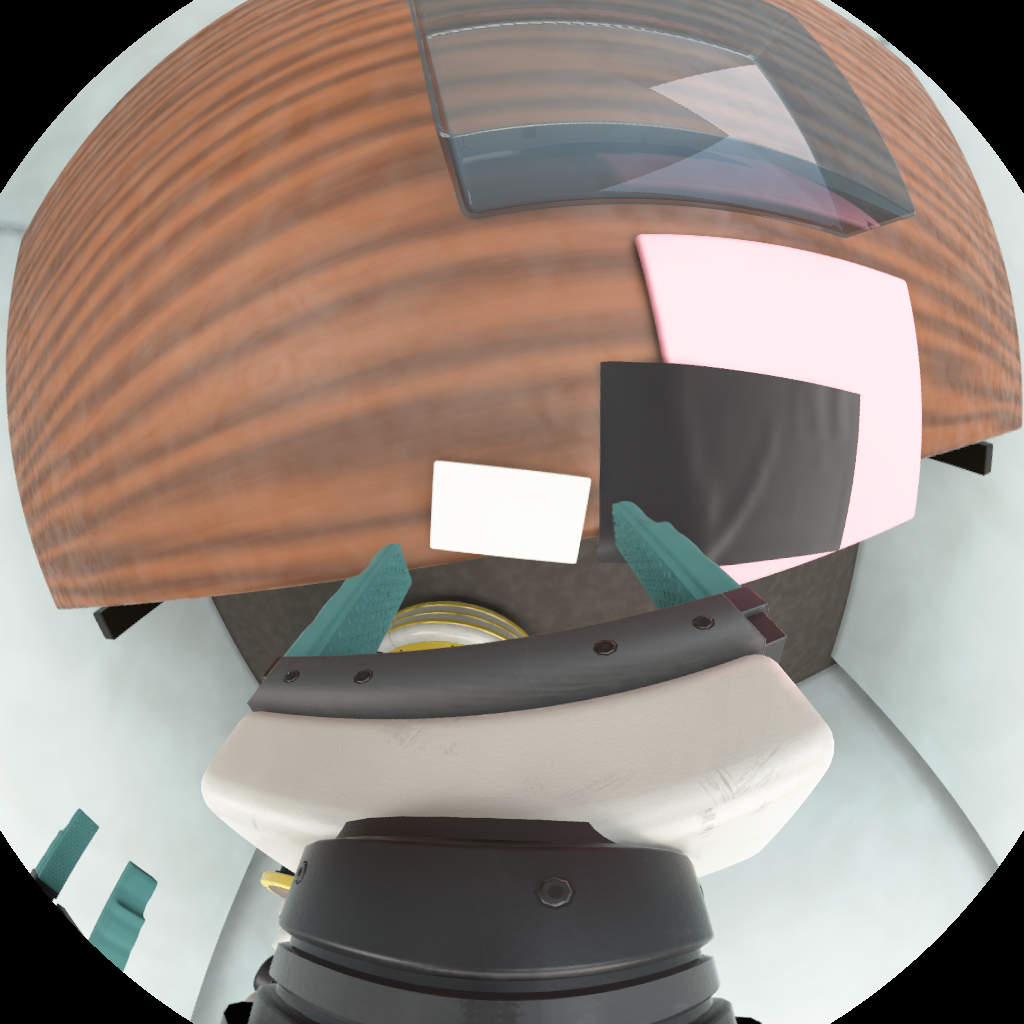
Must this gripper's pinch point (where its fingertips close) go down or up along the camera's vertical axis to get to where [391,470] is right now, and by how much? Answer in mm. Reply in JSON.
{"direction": "up", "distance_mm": 44}

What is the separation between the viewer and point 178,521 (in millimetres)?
240

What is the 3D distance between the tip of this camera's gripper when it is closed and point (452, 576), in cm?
92.2

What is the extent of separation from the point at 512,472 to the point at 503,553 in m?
0.055

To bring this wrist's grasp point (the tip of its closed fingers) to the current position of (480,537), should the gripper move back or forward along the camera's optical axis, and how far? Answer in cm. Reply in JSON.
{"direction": "forward", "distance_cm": 5.2}

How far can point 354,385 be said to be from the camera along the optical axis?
211 mm

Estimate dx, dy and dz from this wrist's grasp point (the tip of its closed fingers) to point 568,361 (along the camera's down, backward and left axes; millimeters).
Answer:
(-109, -22, -37)

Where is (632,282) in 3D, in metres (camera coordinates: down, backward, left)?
(-0.145, -0.190, -0.076)

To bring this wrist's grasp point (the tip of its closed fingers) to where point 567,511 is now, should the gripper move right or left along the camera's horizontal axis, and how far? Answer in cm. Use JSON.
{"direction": "right", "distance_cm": 3.8}

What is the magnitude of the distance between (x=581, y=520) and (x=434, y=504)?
96 mm

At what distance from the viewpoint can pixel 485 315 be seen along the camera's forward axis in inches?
7.82

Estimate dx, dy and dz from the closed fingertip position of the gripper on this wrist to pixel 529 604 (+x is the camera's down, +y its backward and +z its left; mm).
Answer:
(269, -915, -56)

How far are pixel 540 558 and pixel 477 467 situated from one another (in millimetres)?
73

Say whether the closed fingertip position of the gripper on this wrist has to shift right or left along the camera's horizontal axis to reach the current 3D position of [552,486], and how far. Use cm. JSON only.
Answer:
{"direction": "right", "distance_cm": 2.8}

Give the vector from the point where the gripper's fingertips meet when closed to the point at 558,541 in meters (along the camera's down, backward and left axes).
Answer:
(0.002, -0.053, -0.033)

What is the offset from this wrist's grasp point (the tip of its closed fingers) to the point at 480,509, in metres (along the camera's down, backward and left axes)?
(-0.019, -0.046, 0.018)

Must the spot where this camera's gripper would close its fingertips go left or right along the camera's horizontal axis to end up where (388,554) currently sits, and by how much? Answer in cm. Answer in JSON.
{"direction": "left", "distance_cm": 5.8}

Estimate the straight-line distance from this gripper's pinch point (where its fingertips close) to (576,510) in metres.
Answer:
0.066

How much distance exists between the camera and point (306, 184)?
0.526ft

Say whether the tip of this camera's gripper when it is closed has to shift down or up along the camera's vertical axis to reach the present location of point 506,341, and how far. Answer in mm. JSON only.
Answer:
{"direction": "up", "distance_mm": 120}
